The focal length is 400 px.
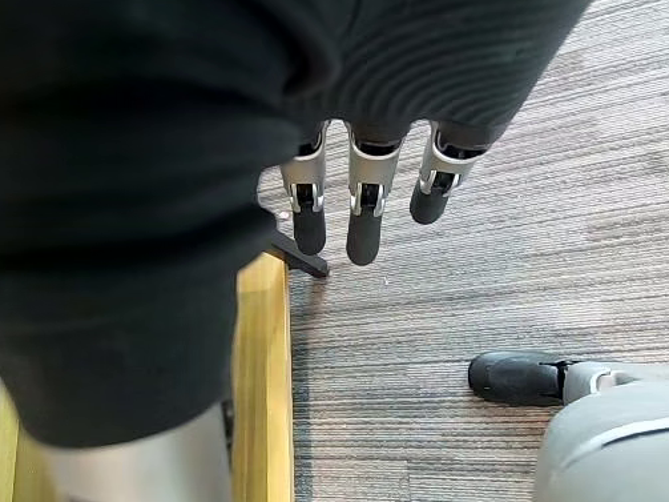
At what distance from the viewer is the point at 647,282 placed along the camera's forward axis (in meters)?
0.472

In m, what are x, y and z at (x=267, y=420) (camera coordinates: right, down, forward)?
(-0.083, 0.210, 0.490)

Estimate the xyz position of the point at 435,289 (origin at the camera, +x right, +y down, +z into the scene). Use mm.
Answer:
(140, 53, 553)

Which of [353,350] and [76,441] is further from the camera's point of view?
[353,350]

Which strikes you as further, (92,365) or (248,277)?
(248,277)

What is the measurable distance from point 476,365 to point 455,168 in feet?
1.423

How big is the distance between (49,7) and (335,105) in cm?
4.8

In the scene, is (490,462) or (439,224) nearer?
(490,462)

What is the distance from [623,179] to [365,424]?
46.3 cm

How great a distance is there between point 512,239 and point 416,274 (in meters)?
0.134

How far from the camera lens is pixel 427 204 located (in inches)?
6.56

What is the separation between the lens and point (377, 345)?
564 mm

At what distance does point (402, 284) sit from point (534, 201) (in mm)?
206

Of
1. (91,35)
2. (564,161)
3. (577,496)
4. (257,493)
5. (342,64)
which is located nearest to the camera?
(91,35)

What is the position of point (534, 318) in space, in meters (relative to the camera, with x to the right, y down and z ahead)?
(0.253, 0.086, 0.503)

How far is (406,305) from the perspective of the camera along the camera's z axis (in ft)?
1.842

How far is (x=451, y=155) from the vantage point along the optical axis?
12.6 centimetres

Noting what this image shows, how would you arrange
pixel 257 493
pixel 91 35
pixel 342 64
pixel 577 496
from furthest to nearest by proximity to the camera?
pixel 257 493 → pixel 577 496 → pixel 342 64 → pixel 91 35

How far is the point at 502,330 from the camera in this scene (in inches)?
20.19

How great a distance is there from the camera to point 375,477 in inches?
20.80

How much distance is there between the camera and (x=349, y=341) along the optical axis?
22.79 inches

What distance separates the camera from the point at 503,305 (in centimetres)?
51.9

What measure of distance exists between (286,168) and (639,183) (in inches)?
21.48
